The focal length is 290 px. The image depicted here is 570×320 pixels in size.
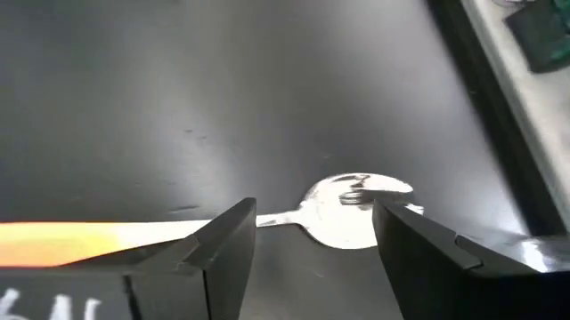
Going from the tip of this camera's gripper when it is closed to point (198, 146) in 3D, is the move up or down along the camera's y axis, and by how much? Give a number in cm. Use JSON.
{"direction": "up", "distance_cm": 2.6}

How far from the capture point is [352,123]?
19.4 centimetres

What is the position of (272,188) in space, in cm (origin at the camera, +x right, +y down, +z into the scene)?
(-1.0, 1.6, 16.1)

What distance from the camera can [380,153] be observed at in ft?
0.65

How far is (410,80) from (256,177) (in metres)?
0.15

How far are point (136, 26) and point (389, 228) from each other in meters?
0.16

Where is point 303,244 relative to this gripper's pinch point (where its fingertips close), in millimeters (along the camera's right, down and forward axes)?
(-3, 28, 52)

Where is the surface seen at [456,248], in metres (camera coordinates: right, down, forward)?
(0.039, 0.021, 0.067)

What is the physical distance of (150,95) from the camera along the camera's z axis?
0.478ft

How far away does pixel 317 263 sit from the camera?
0.16m

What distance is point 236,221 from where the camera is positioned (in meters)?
0.08

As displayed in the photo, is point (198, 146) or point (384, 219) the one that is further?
point (198, 146)

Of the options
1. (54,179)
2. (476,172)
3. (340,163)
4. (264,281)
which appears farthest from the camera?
(476,172)

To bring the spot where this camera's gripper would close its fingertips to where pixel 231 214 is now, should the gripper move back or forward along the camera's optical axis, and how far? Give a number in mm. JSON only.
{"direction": "back", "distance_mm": 24}

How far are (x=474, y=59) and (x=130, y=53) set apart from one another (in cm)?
26.9

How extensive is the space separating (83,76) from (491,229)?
28.7 cm

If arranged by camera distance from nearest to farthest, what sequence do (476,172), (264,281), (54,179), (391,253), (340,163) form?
1. (391,253)
2. (54,179)
3. (264,281)
4. (340,163)
5. (476,172)

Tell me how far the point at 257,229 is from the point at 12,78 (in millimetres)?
129

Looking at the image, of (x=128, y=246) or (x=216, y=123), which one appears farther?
(x=216, y=123)

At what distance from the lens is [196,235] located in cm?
7.1

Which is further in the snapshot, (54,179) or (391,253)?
(54,179)

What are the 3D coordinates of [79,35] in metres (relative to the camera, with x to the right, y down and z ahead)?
(-0.102, -0.061, 0.138)

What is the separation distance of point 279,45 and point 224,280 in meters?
0.15

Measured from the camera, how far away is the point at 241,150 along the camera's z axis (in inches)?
6.25

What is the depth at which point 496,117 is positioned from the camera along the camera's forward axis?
0.826ft

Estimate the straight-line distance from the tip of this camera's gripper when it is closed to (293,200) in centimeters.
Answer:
5.6

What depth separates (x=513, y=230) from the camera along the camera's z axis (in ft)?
0.77
